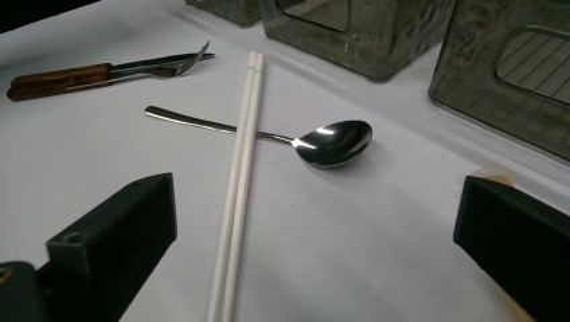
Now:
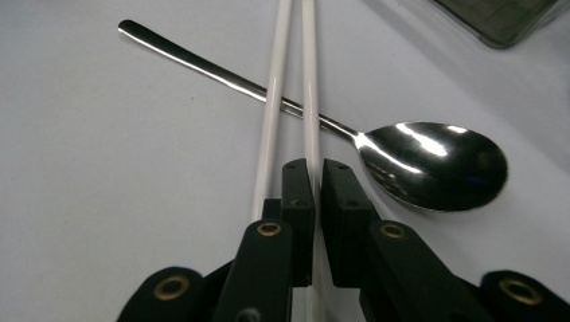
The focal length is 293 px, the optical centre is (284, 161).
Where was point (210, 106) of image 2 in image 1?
[202, 142]
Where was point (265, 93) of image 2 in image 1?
[236, 129]
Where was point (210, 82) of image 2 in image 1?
[203, 130]
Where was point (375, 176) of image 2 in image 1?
[305, 159]
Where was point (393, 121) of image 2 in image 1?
[315, 128]
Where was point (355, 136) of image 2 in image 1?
[293, 141]
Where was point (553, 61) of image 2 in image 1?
[413, 83]
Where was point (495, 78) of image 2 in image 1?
[379, 97]
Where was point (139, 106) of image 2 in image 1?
[158, 149]
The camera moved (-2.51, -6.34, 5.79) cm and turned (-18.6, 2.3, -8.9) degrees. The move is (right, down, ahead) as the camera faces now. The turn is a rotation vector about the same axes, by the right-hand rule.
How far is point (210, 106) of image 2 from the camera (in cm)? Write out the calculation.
Same point in image 1: (202, 142)
Lens distortion: small
With the camera's turn undone = (202, 142) rotated by (18.6, -2.3, 8.9) degrees = (194, 25)
Disparity in y = 25 - 106 = -81 px
Pixels from centre = 25 - 161 = -136 px
Depth = (focal length · move down - pixels from centre · move ahead) / disparity = (293 · (-6.34) - (-136) · 5.79) / (-81) = (-1857.62 - (-787.44)) / (-81) = -1070.18 / (-81) = 13.2 cm
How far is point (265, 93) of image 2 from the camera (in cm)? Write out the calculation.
Same point in image 1: (236, 129)
Lens distortion: small
With the camera's turn undone = (236, 129) rotated by (18.6, -2.3, 8.9) degrees = (232, 16)
Disparity in y = 16 - 93 = -77 px
Pixels from centre = 16 - 161 = -145 px
Depth = (focal length · move down - pixels from centre · move ahead) / disparity = (293 · (-6.34) - (-145) · 5.79) / (-77) = (-1857.62 - (-839.55)) / (-77) = -1018.07 / (-77) = 13.2 cm
